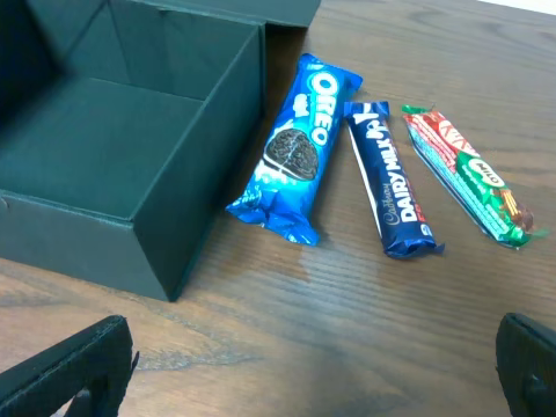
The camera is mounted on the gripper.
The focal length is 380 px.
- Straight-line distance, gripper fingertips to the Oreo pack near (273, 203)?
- 5.2 in.
